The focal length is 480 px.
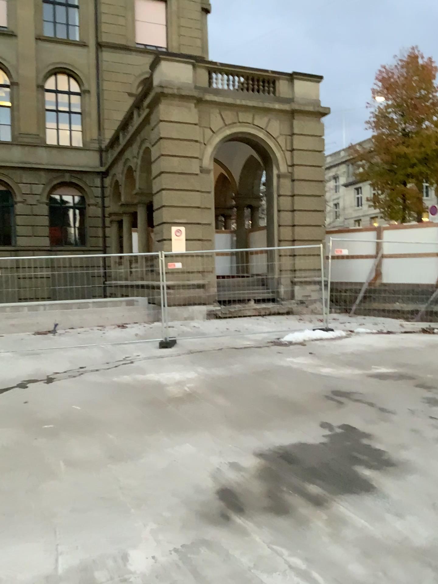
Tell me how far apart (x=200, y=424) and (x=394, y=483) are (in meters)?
2.00

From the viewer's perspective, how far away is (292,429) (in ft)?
14.9

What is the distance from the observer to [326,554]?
8.39 ft

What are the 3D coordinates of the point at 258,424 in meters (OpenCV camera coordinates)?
(0.39, 1.35, 4.71)

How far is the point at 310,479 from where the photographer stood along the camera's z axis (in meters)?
3.45

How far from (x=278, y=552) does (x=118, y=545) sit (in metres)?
0.89

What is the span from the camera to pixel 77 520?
119 inches

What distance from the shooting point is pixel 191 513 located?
3.04 m

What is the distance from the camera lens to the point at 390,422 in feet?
15.1

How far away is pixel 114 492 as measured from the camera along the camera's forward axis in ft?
11.1

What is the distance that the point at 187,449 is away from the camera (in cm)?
413

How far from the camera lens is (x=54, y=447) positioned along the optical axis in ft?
14.1

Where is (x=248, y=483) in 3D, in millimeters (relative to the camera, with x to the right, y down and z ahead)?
(216, 1399, 3426)

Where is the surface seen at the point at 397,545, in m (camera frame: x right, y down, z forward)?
(0.96, 1.40, 2.61)
